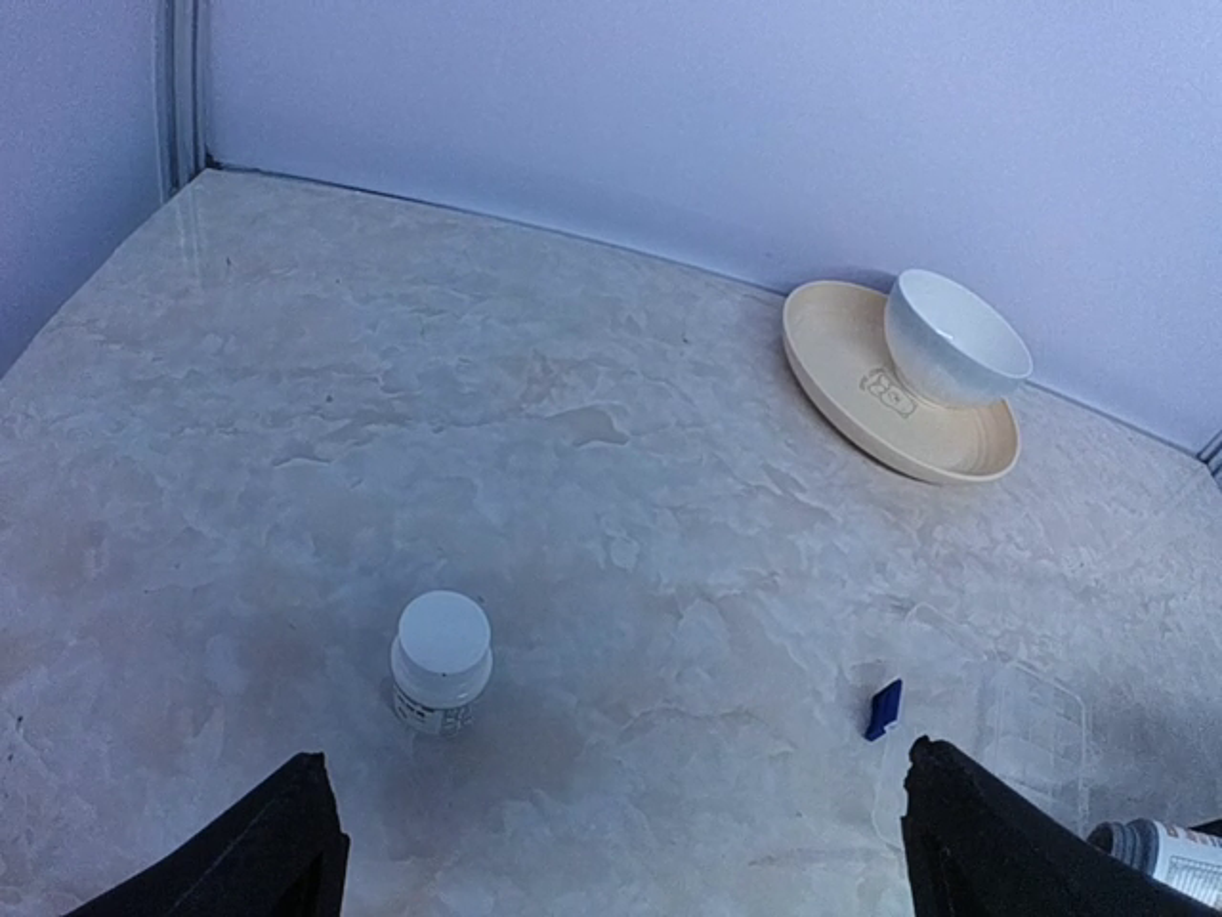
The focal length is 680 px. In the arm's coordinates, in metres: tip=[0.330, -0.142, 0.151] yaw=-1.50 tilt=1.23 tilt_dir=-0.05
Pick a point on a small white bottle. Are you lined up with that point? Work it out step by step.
Small white bottle: at (443, 640)
Going straight down, the gripper lands at: (493, 889)
Offset right in the picture ≈ -0.027 m
Offset up in the picture ≈ 0.066 m
Picture right, in the arm's axes = (cos(yaw), sin(yaw)) = (cos(-1.50), sin(-1.50)) = (0.071, -0.997)
Picture up, in the arm's axes = (-sin(yaw), cos(yaw)) = (0.997, 0.071)
Move = offset right × picture right + offset up × picture up = -0.027 × (0.071, -0.997) + 0.066 × (0.997, 0.071) = (0.064, 0.032) m
New position = tip + move = (0.330, -0.142) + (0.064, 0.032) = (0.394, -0.110) m
Distance to move = √(0.064² + 0.032²) = 0.072 m
Lined up (within 0.02 m)? 0.072 ≥ 0.02, so no
